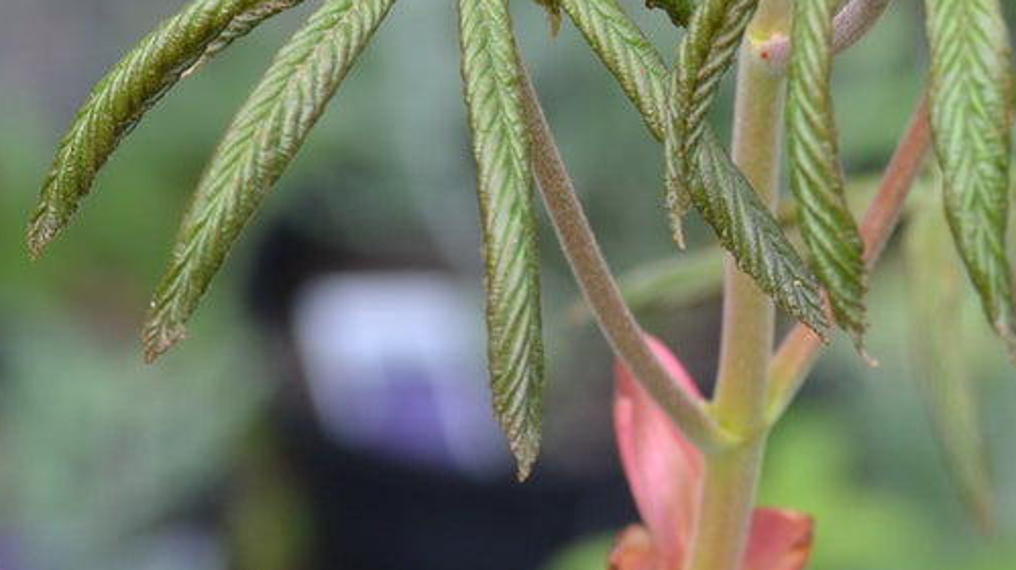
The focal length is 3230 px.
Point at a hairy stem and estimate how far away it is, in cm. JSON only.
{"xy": [607, 286], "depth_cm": 49.2}
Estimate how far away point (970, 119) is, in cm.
44.5
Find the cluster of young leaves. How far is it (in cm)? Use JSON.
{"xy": [336, 51], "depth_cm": 47.4}
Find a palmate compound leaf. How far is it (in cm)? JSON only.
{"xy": [501, 196], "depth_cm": 46.1}
